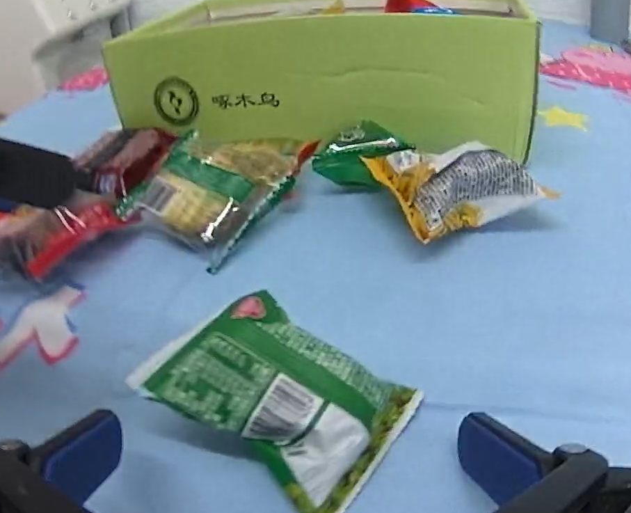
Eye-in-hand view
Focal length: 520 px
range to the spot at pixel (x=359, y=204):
281 mm
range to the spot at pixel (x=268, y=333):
159 mm
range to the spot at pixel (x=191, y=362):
153 mm
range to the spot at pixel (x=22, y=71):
743 mm
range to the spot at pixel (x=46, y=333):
220 mm
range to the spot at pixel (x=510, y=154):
293 mm
